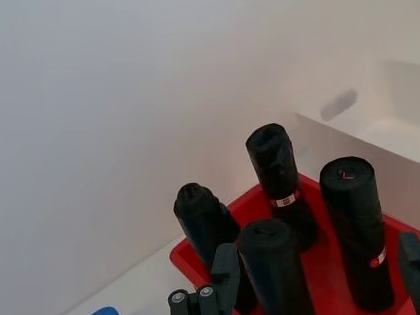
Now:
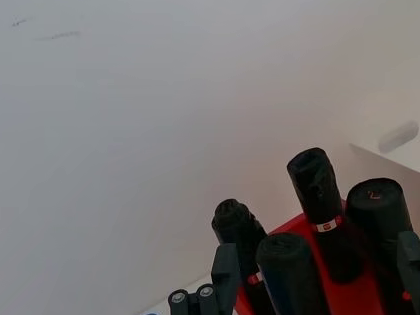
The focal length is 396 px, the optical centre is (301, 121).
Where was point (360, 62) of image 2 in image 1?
[302, 29]
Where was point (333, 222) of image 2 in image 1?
[292, 197]
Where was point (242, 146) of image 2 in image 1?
[185, 120]
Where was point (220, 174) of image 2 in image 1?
[163, 150]
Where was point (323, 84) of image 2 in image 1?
[267, 52]
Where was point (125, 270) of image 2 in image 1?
[62, 261]
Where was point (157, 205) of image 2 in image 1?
[95, 189]
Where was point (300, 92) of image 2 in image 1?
[244, 61]
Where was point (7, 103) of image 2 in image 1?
out of view
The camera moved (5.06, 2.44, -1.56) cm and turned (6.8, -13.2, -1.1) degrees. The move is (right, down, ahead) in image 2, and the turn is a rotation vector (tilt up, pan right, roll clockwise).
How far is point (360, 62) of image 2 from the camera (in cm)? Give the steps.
Match in image 1: (302, 29)
Lens distortion: small
Without the rotation = (302, 29) rotated by (-6.8, 13.2, 1.1) degrees = (395, 77)
Disparity in x = 395 − 360 = 35 px
Pixels from centre = 395 − 301 = 94 px
Depth = (focal length × move right − pixels from centre × move ahead) / disparity = (396 × 5.06 − 94 × (-1.56)) / 35 = (2003.76 − (-146.64)) / 35 = 2150.4 / 35 = 61.4 cm
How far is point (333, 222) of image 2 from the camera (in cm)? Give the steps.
Match in image 1: (292, 197)
Lens distortion: small
Without the rotation = (292, 197) rotated by (-6.8, 13.2, 1.1) degrees = (384, 250)
Disparity in x = 384 − 333 = 51 px
Pixels from centre = 384 − 301 = 83 px
Depth = (focal length × move right − pixels from centre × move ahead) / disparity = (396 × 5.06 − 83 × (-1.56)) / 51 = (2003.76 − (-129.48)) / 51 = 2133.24 / 51 = 41.8 cm
